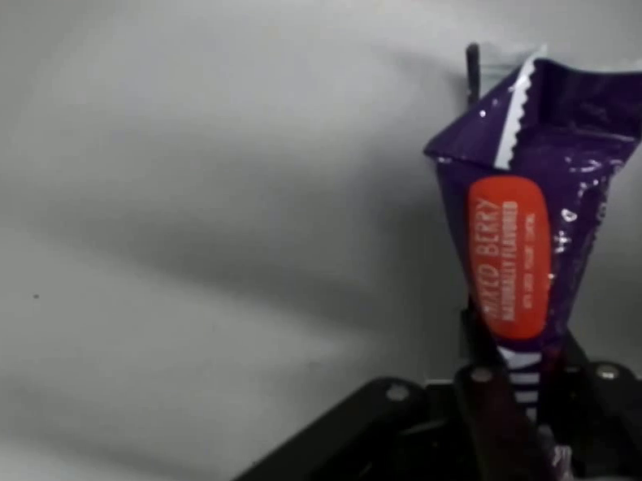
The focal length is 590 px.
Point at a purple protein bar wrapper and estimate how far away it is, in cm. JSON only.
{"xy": [530, 155], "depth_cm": 12.5}
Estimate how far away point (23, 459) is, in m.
0.192
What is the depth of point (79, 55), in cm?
15.4
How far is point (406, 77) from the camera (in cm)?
15.4
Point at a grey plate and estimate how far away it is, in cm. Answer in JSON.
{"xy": [165, 257], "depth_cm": 17.2}
